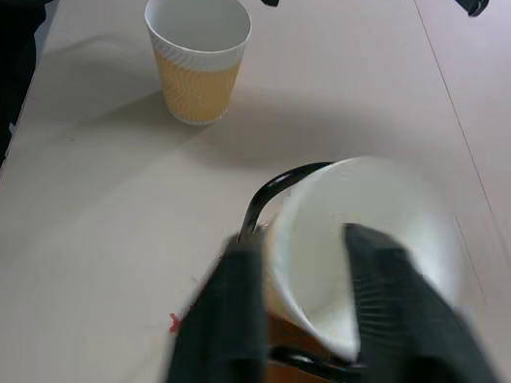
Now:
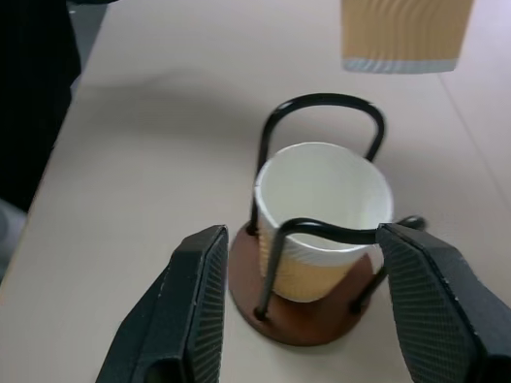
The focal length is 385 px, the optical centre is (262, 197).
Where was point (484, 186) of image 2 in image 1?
[478, 210]
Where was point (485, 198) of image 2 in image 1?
[478, 224]
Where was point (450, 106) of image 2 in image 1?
[451, 112]
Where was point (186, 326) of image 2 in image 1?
on the gripper
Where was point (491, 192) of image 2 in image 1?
[485, 217]
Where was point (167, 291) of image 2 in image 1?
on the gripper
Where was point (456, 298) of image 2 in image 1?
on the gripper
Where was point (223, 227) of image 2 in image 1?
on the gripper
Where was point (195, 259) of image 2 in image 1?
on the gripper
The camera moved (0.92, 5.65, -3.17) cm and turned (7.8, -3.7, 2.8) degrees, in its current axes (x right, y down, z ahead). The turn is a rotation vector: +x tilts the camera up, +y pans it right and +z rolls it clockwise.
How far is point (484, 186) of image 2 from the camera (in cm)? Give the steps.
In image 1: (478, 210)
Lens distortion: small
With the camera's turn undone = (478, 210) rotated by (-7.8, 3.7, -2.8) degrees = (517, 253)
Parallax in y = 253 − 186 = 67 px
Pixels from centre = 253 − 197 = 56 px
Depth = (focal length × move down − pixels from centre × move ahead) ÷ parallax = (385 × 5.65 − 56 × (-3.17)) ÷ 67 = (2175.25 − (-177.52)) ÷ 67 = 2352.77 ÷ 67 = 35.1 cm
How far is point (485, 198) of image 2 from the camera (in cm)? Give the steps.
In image 1: (478, 224)
Lens distortion: small
With the camera's turn undone = (478, 224) rotated by (-7.8, 3.7, -2.8) degrees = (519, 268)
Parallax in y = 268 − 198 = 70 px
Pixels from centre = 268 − 197 = 71 px
Depth = (focal length × move down − pixels from centre × move ahead) ÷ parallax = (385 × 5.65 − 71 × (-3.17)) ÷ 70 = (2175.25 − (-225.07)) ÷ 70 = 2400.32 ÷ 70 = 34.3 cm
